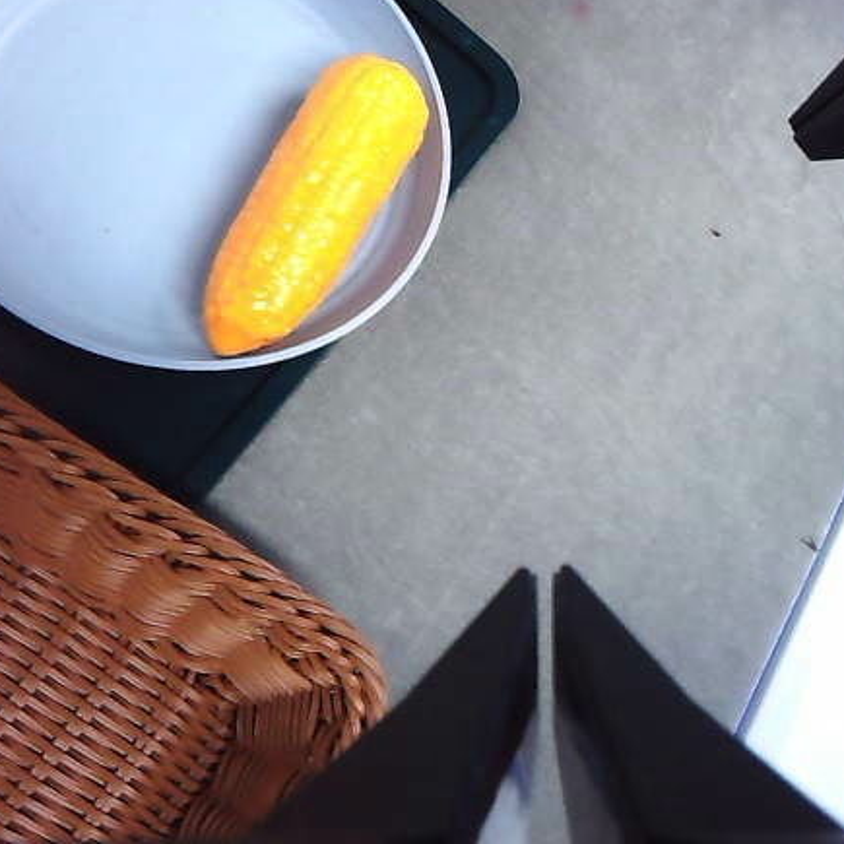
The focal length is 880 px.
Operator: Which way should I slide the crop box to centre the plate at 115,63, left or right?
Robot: left
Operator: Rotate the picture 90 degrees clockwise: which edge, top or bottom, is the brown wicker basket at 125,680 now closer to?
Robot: top
